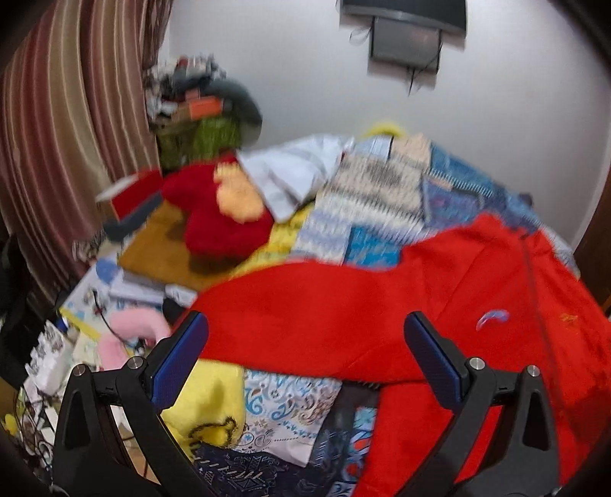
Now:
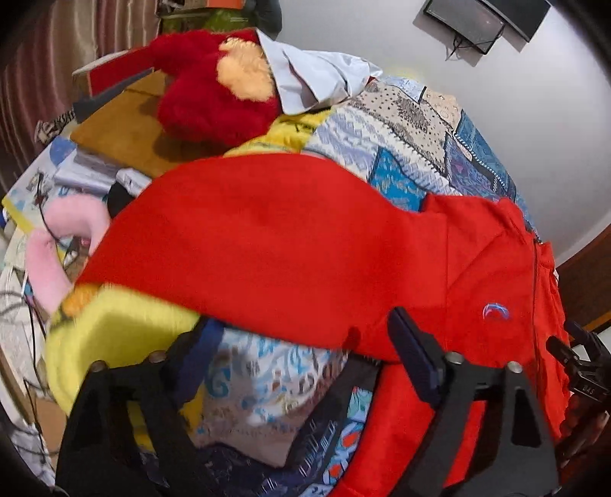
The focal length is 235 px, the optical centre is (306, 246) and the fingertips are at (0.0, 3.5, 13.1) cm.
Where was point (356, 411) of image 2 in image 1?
[362, 423]
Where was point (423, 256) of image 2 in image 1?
[402, 301]
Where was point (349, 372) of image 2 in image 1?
[348, 395]
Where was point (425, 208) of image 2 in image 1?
[402, 260]
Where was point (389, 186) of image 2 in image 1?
[365, 256]
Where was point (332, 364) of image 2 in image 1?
[328, 388]
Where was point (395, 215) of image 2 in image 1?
[372, 278]
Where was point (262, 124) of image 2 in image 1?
[264, 234]
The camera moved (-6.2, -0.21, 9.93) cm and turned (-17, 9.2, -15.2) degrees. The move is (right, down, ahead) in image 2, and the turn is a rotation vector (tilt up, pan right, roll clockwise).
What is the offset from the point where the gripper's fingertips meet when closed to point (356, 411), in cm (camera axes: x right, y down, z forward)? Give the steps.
In image 1: (362, 423)
Lens distortion: too large to triangulate
Depth by eye ≈ 15.9 cm
Right of the camera ≈ 4.3 cm
Down from the camera ≈ 13.9 cm
From the fingertips = (right, down, depth) - fingertips = (4.3, 13.9, 15.9) - (0.0, 3.5, 13.1) = (4.3, 10.4, 2.8) cm
If I closed now, would that point be between the fingertips? no
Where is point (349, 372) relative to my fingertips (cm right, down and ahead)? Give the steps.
In image 1: (348, 395)
Lens distortion: significant, but it mostly cancels in the depth
With the camera's turn undone = (348, 395) rotated by (17, -9.2, 15.2) degrees = (280, 311)
Disparity in x = 280 - 349 = -69 px
Pixels from centre = 280 - 306 = -26 px
Depth = (focal length * move right - pixels from centre * move ahead) / disparity = (235 * (-6.2) - (-26) * 9.93) / (-69) = (-1457 - (-258.18)) / (-69) = -1198.82 / (-69) = 17.4 cm
Right of the camera ≈ 3.6 cm
Down from the camera ≈ 10.5 cm
From the fingertips = (right, down, depth) - fingertips = (3.6, 10.5, 17.4) - (0.0, 3.5, 13.1) = (3.6, 7.0, 4.3) cm
If I closed now, would that point be between the fingertips? no
